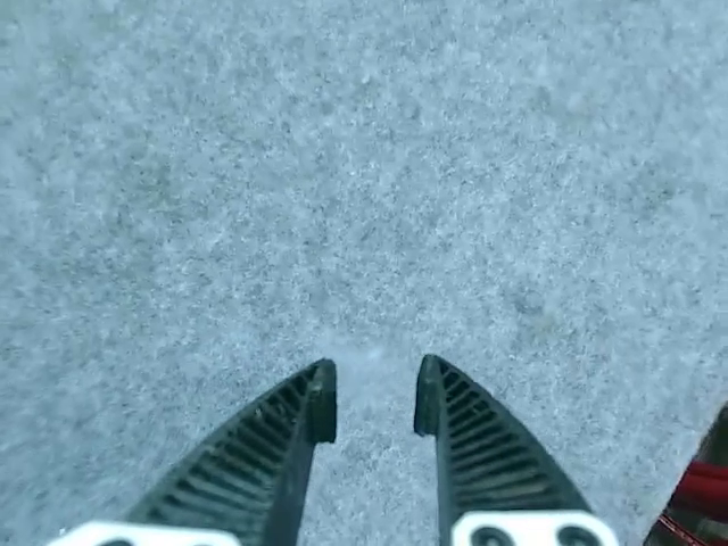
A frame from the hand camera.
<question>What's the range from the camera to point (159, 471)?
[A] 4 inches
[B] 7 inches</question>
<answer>B</answer>
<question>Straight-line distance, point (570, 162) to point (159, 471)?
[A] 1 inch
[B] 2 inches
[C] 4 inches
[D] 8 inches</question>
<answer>D</answer>
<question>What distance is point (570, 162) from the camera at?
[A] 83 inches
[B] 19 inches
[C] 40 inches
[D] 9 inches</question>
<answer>D</answer>
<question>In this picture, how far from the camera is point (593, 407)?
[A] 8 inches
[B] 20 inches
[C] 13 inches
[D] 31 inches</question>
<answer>A</answer>
